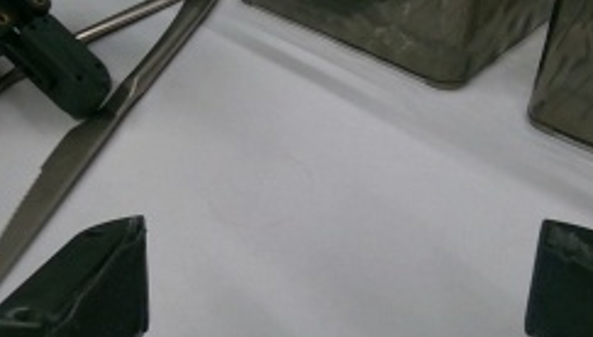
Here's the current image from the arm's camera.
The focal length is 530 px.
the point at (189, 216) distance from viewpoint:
19.2 cm
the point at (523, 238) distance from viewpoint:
17.0 cm
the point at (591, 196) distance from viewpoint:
17.9 cm
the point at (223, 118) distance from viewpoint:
23.2 cm
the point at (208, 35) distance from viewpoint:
28.6 cm
